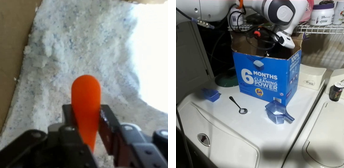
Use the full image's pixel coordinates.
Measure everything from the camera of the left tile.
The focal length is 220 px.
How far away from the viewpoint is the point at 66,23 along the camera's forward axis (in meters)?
0.189

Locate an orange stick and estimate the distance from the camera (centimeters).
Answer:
(86,93), 15.7 centimeters

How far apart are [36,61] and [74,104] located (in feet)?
0.181

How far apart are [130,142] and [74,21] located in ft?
0.382

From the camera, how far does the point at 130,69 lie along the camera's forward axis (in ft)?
0.651

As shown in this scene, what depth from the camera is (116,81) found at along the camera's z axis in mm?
202

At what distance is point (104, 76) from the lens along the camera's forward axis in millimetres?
202

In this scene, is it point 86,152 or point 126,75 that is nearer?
point 86,152

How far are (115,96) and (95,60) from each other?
0.121ft

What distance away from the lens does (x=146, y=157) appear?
99 millimetres

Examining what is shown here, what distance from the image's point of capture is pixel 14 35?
0.154m

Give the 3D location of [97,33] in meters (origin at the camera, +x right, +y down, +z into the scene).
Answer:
(0.011, -0.043, 0.195)

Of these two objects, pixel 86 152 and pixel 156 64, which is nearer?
pixel 86 152

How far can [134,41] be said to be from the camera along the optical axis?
0.638ft

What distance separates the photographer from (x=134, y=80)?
7.81 inches

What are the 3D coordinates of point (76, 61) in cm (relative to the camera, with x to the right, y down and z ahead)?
(-0.7, -2.0, 19.7)

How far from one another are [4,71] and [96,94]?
0.069m
